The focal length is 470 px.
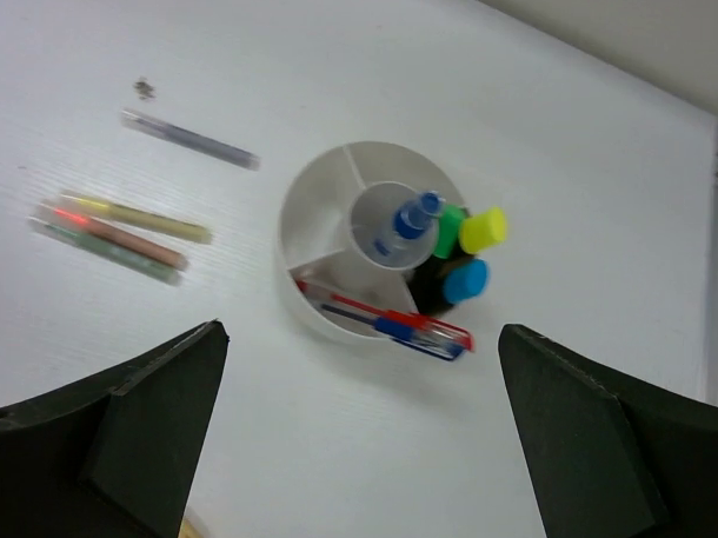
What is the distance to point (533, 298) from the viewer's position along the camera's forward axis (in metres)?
0.463

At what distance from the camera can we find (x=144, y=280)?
374 mm

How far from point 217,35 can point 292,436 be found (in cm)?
37.2

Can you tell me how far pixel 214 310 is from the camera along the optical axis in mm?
383

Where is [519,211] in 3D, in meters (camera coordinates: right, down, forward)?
(0.167, -0.060, 0.482)

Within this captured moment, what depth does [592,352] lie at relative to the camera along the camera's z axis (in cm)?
46.6

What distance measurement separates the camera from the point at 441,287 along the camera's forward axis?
327mm

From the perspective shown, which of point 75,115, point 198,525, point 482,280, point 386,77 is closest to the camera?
point 482,280

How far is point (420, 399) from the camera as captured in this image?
1.347ft

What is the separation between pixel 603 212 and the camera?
51.0cm

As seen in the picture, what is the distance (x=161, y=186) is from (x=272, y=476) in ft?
0.841

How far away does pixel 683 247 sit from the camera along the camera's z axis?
0.529 meters

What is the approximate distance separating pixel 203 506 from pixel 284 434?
0.078 meters

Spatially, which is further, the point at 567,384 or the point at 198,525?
the point at 198,525

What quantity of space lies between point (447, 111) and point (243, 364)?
0.326 metres

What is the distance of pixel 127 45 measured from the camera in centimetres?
41.4

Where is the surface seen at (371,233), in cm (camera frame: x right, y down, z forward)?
(0.9, -2.4, 32.3)

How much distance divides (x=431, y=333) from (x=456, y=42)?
364mm

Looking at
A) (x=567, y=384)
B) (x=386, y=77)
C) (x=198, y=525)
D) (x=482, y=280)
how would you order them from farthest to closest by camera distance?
1. (x=386, y=77)
2. (x=198, y=525)
3. (x=482, y=280)
4. (x=567, y=384)

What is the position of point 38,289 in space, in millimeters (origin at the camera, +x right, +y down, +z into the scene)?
(-247, 15, 353)

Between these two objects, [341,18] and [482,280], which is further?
[341,18]

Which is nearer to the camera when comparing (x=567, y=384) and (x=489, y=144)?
(x=567, y=384)

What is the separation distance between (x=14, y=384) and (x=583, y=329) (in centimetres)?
49.9
